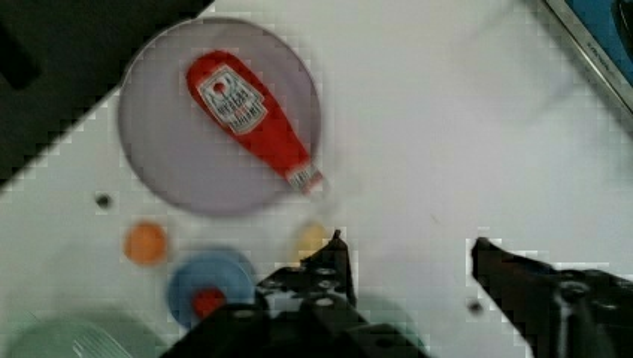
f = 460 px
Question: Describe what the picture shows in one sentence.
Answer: A black gripper hovers over a white table holding a red bottle on a round plate, a blue bowl with a red object in it, and a few other small colourful objects.

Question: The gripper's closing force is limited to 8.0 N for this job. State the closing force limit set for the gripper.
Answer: 8.0 N

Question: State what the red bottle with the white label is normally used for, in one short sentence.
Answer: It is normally used to hold and dispense a sauce such as ketchup.

Question: Does the point at (545, 132) sit beyond the 20cm mark from the camera?
Answer: yep

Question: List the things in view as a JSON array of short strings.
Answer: ["red bottle", "round greyish-purple plate", "orange round object", "blue bowl", "red object in the blue bowl", "yellow object", "pale green dish", "white table", "black gripper"]

